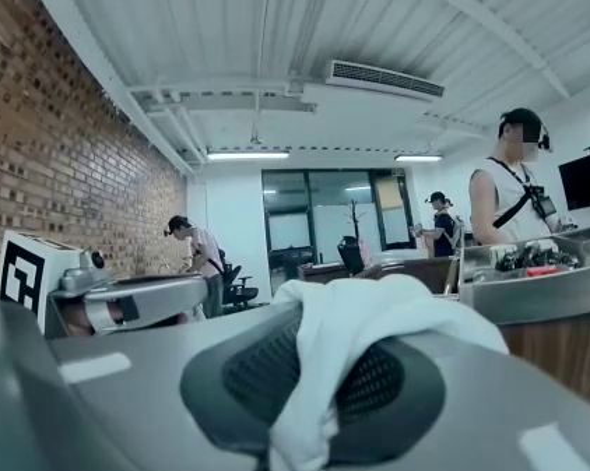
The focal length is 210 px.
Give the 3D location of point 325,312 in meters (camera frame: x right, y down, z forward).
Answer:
(0.014, 0.038, 0.103)

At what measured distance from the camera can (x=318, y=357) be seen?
0.092m

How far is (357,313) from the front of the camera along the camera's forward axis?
0.099 m

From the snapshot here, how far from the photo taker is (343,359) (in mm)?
88

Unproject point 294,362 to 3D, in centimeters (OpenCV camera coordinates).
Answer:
(-0.1, 6.2, 10.0)

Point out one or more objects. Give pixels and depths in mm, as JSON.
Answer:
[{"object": "cloth", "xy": [404, 316], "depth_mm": 91}]

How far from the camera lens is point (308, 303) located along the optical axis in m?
0.107

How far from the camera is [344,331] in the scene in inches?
3.65

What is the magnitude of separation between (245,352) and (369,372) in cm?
5.2

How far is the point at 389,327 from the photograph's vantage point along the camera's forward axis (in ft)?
0.285

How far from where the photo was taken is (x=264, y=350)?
0.269ft

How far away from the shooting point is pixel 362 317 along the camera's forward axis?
9.7 centimetres
